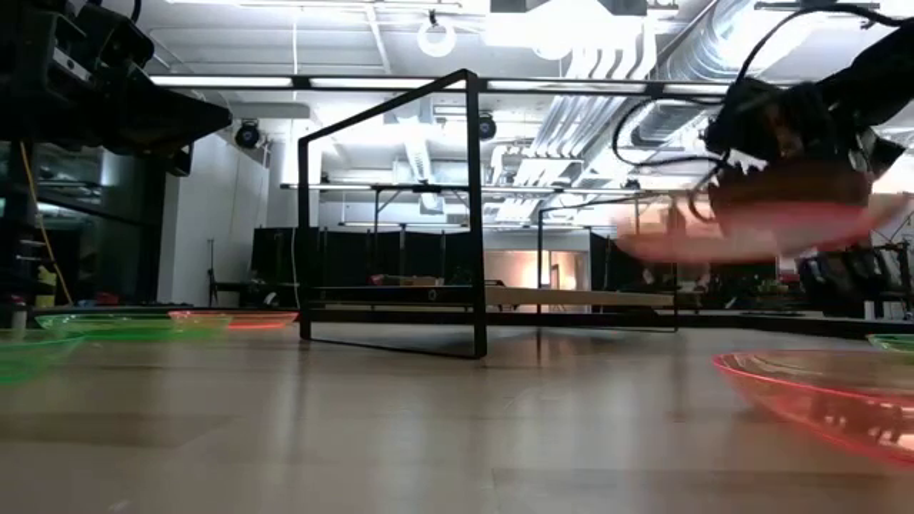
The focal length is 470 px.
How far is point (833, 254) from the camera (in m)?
0.382
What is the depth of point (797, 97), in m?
0.353
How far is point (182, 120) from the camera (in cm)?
37.7
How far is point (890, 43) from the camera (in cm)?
40.0
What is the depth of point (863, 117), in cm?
43.2
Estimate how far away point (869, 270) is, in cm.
38.2
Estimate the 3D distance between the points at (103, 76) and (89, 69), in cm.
1.9
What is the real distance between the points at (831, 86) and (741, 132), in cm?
10.9
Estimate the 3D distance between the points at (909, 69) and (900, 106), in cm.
3.5
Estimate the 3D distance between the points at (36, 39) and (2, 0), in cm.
13.0
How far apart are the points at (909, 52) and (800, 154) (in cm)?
14.1
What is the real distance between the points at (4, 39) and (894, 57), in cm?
72.0
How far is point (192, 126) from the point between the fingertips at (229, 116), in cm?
3.0
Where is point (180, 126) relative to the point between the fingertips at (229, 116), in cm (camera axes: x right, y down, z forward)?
-3.1, 1.3, -1.7
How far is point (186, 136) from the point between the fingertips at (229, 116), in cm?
4.0
